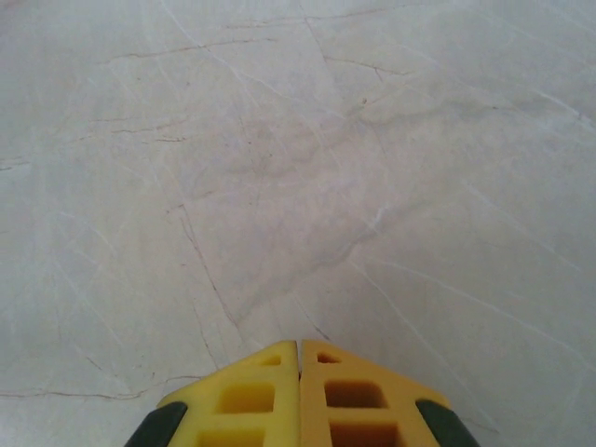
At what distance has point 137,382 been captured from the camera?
0.109m

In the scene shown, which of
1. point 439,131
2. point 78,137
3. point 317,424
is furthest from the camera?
point 78,137

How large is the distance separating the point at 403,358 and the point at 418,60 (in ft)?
0.289

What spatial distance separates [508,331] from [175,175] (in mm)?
108

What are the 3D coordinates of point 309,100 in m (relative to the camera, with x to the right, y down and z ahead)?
(0.005, -0.040, 0.118)

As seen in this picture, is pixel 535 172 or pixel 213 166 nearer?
pixel 535 172

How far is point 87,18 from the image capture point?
0.149m

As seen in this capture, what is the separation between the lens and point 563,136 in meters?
0.098

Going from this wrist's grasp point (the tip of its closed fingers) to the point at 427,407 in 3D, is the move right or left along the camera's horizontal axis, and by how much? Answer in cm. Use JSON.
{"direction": "right", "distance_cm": 2.1}

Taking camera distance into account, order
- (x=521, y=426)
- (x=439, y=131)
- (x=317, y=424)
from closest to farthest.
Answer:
(x=317, y=424) < (x=521, y=426) < (x=439, y=131)

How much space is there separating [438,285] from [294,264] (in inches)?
1.56

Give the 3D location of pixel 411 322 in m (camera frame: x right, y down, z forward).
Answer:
(0.031, 0.026, 0.096)

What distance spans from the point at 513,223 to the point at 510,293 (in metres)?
0.018

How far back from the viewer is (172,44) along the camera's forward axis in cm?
13.5

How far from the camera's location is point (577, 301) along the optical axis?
0.089 meters

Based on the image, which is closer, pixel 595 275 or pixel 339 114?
pixel 595 275

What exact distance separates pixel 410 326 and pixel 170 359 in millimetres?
70

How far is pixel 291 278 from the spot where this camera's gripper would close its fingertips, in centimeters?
2.4

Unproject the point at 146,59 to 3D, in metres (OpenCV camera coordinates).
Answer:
(-0.055, -0.062, 0.137)

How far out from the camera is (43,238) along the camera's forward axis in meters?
0.129

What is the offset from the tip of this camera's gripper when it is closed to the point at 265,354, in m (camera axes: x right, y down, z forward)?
(-0.008, -0.006, -0.011)

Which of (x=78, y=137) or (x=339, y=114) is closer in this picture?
(x=339, y=114)

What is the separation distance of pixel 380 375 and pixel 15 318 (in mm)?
124

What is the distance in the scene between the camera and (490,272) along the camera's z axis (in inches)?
3.73

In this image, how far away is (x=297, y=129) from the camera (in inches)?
4.58

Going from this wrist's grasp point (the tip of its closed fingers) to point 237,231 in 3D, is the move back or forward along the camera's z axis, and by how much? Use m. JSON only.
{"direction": "forward", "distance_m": 0.020}

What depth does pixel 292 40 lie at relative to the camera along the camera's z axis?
12.4 centimetres
